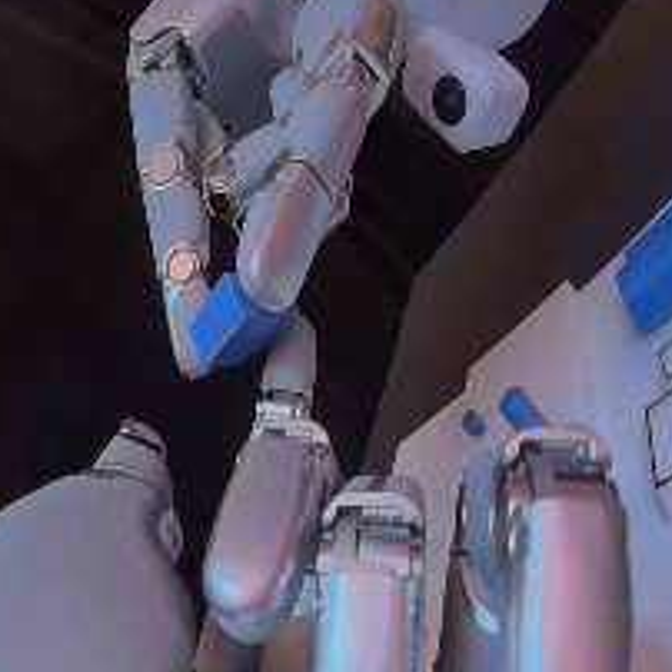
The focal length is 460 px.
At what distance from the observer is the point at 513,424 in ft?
0.804

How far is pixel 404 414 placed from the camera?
49.8 cm

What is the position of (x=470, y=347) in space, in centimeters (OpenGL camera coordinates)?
(13.1, -0.6, -44.4)

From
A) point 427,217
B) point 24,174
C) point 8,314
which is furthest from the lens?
point 427,217

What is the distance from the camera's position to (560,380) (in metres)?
0.276

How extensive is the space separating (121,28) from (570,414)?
140.4 centimetres

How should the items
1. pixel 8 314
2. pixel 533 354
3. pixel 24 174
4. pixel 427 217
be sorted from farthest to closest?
pixel 427 217 > pixel 24 174 > pixel 8 314 > pixel 533 354

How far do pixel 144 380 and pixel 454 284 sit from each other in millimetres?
481

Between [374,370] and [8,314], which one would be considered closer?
[8,314]

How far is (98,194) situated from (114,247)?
12.6cm

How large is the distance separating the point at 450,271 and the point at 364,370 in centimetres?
34.8

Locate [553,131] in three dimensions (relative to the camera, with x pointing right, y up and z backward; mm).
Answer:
(277, 203, -540)

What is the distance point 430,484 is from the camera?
1.187 ft

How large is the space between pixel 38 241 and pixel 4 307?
138 millimetres

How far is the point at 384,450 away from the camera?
19.11 inches

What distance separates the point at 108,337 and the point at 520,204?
24.71 inches

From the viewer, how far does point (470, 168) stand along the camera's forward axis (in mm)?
1137

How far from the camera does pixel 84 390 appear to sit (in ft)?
2.073

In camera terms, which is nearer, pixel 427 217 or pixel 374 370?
pixel 374 370

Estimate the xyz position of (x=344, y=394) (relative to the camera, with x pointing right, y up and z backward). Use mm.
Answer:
(17, -89, -887)

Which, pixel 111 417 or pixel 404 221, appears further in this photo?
pixel 404 221

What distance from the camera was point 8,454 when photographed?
0.529 meters

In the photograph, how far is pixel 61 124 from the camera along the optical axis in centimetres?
88.2
